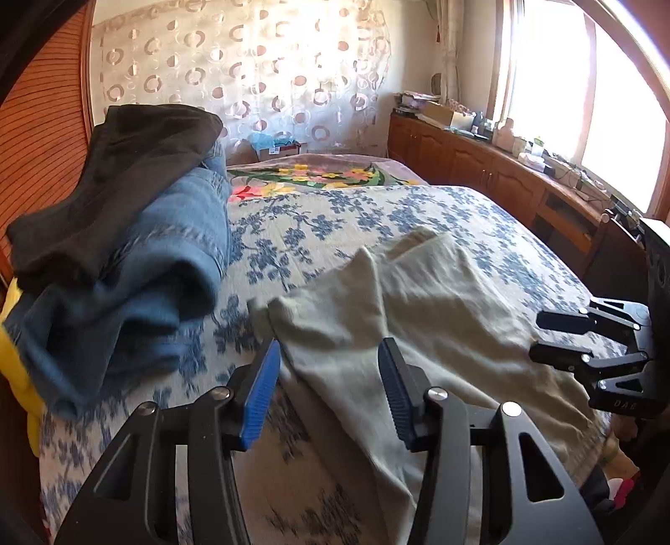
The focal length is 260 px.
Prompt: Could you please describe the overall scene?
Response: The photo shows a bedroom with a bed covered in blue-and-white floral fabric, on which a pale grey-green cloth lies loosely and dark and denim garments are piled at the left. Black gripper jaws are visible in the foreground and at the right edge. Wooden cabinets with assorted items on top stand beside a bright window in the background.

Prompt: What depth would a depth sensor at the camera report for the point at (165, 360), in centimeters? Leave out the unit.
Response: 13.8

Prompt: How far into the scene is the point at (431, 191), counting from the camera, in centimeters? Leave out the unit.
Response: 40.7

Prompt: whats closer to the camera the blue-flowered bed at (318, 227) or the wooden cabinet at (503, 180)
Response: blue-flowered bed

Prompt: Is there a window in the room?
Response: Yes, on the right side.

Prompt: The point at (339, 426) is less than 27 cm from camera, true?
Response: Yep

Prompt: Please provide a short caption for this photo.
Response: Black grippers are positioned over a bed with clothing in a sunlit bedroom.

